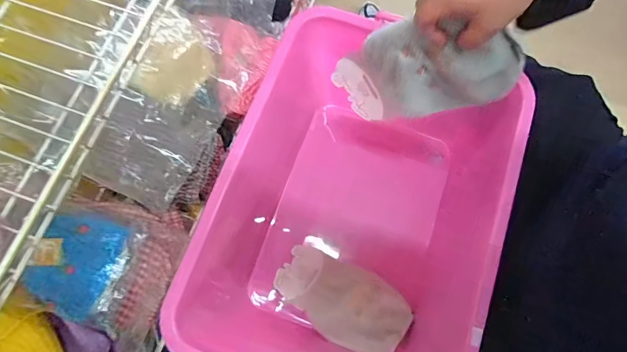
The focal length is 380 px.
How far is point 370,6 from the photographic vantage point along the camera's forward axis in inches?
43.15

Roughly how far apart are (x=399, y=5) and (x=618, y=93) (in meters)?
0.870

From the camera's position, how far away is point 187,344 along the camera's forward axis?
0.499 meters

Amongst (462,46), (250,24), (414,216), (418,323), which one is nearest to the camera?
(462,46)

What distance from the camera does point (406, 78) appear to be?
479mm

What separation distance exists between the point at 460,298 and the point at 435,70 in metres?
0.472

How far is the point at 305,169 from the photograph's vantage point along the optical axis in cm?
87.0

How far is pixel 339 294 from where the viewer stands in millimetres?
738

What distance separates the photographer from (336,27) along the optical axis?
0.601 meters

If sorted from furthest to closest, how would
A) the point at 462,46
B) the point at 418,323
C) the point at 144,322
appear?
the point at 418,323 → the point at 144,322 → the point at 462,46

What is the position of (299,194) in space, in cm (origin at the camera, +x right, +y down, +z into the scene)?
(-2.9, 4.1, 86.2)

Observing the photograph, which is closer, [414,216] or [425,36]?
[425,36]

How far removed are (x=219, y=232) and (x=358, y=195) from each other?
0.298 meters

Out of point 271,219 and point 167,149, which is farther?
point 271,219

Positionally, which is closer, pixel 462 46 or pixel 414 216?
pixel 462 46

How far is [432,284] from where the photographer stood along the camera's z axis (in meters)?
0.746

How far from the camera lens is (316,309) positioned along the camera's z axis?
28.32 inches

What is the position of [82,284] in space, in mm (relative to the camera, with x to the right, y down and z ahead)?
(-337, 160, 607)

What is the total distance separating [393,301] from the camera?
28.94 inches

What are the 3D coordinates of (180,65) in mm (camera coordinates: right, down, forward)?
(-229, -194, 684)

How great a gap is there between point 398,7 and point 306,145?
0.844 m

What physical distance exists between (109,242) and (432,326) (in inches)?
22.01

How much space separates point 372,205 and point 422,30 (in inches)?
19.16
